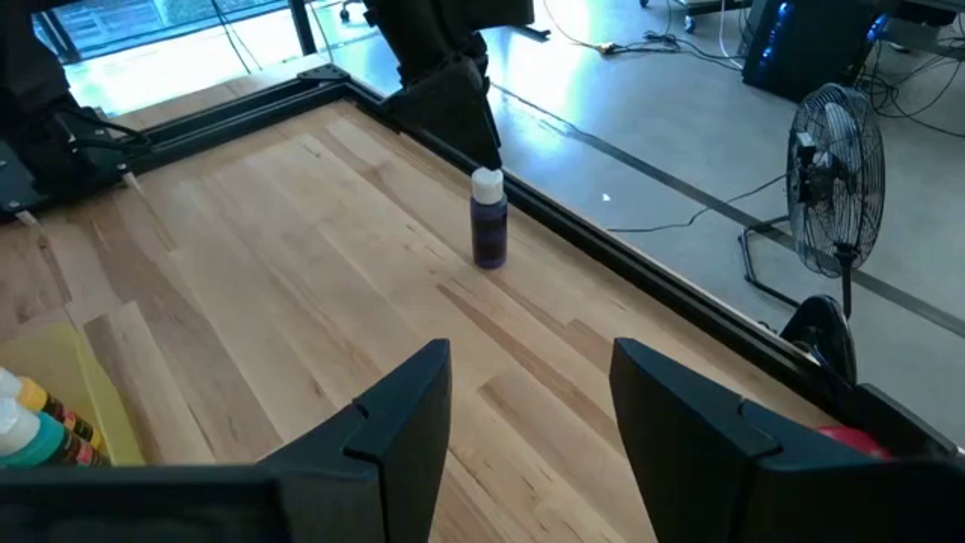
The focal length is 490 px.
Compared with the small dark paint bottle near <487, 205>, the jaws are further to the right in the image.
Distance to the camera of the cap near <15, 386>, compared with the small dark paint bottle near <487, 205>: closer.
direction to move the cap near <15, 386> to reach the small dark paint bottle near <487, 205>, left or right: right
